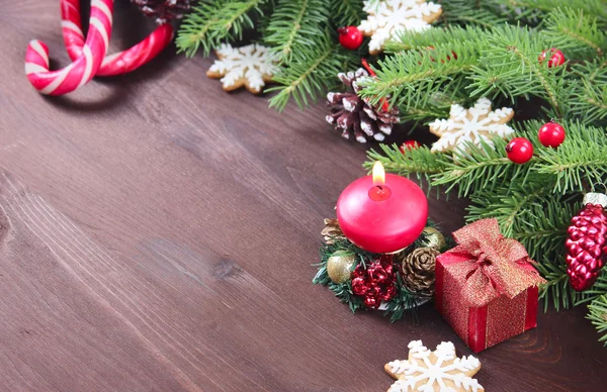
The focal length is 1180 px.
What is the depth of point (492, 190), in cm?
76.7
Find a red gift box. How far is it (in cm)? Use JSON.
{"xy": [487, 286], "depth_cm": 69.2}
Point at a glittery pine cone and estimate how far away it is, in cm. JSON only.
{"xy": [359, 111], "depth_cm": 83.7}
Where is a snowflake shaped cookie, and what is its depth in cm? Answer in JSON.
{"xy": [471, 125], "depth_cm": 79.2}
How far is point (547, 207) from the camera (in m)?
0.77
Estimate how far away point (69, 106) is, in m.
0.89
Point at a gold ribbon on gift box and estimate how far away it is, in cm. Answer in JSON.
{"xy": [492, 264], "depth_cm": 69.4}
